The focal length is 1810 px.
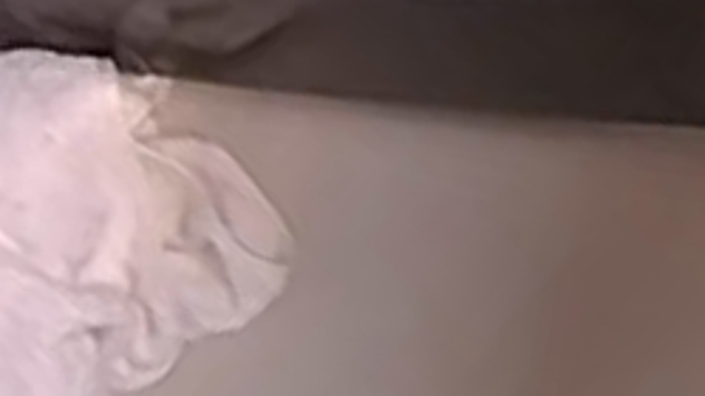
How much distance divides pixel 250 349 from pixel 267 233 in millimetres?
79

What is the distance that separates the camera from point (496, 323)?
91.5 centimetres

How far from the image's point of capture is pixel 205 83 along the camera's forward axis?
2.932 ft

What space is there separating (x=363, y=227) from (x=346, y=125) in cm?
5.3

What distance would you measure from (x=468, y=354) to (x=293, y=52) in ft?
0.580

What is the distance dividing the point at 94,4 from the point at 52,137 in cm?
6.7

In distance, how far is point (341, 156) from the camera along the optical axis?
90.6 cm

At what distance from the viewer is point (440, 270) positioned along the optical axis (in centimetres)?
91.6

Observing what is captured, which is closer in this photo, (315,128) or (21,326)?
(21,326)

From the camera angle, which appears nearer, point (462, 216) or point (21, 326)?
point (21, 326)

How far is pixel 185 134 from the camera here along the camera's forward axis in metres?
0.889

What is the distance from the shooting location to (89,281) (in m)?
0.844

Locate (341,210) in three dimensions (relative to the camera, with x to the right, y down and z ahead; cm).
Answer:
(-0.6, 0.6, 91.3)

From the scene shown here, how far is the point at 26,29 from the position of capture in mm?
836

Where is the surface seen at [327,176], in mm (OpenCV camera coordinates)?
(-13, -11, 910)

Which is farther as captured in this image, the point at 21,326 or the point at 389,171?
the point at 389,171

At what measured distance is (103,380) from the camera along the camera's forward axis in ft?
2.779

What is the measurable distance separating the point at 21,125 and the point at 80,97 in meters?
0.031

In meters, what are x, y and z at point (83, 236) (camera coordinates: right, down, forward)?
(-0.123, 0.017, 0.836)

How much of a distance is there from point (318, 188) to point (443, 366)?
0.362 feet

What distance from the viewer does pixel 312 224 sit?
91.3 centimetres
